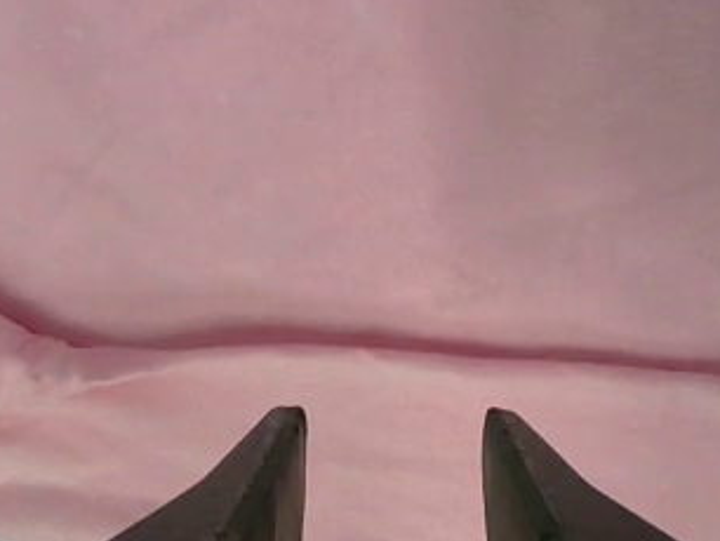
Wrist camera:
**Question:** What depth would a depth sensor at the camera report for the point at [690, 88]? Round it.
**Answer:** Somewhere near 19 cm.

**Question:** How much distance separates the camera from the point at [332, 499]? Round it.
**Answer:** Somewhere near 27 cm.

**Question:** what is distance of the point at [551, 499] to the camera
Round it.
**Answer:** Approximately 10 cm.

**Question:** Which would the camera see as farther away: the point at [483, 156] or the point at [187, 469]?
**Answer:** It's the point at [187, 469].

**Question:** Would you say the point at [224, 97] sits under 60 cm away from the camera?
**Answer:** Yes.

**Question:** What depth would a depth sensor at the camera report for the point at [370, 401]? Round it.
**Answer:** Close to 25 cm.

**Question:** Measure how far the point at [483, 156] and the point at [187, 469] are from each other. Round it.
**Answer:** Around 15 cm, point to point.

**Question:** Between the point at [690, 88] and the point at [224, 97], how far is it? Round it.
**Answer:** They're about 11 cm apart.

